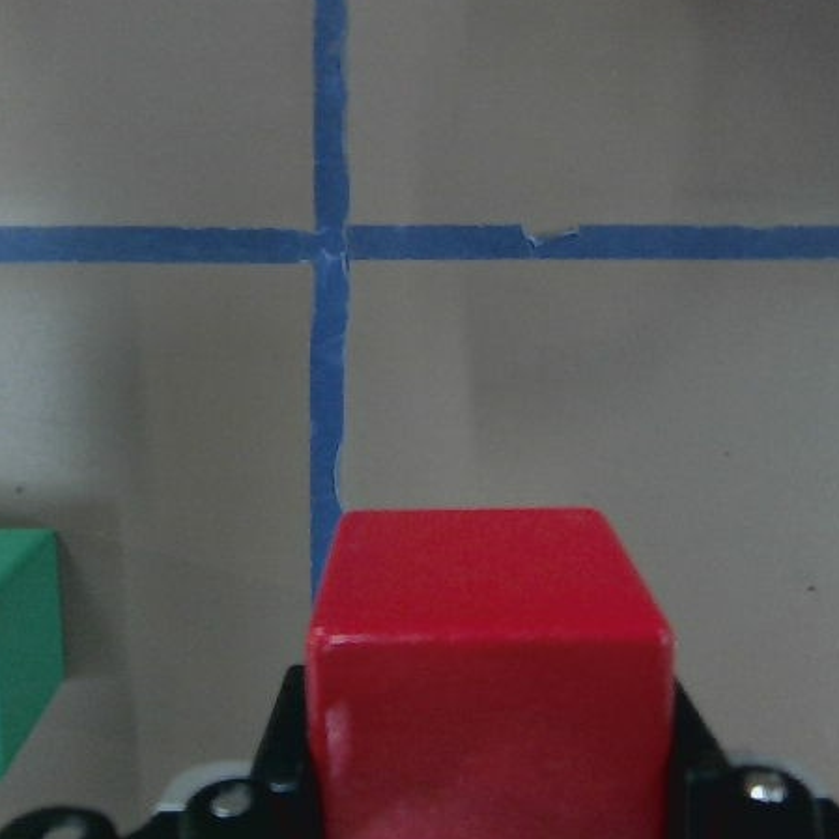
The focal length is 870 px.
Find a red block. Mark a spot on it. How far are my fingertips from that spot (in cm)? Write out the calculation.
Where the fingertips would meet: at (472, 708), depth ≈ 16.0 cm
Red block: at (494, 645), depth ≈ 12.3 cm
Forward = object depth - fingertip depth = 12.3 - 16.0 = -3.7 cm
Right of the fingertips ≈ 0.0 cm
Down from the fingertips ≈ -2.2 cm
Straight-line distance = √(forward² + right² + down²) = √((-3.7)² + 0.0² + (-2.2)²) = 4.3 cm
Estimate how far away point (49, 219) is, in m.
0.237
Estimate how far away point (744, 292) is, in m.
0.256
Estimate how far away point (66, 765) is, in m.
0.267
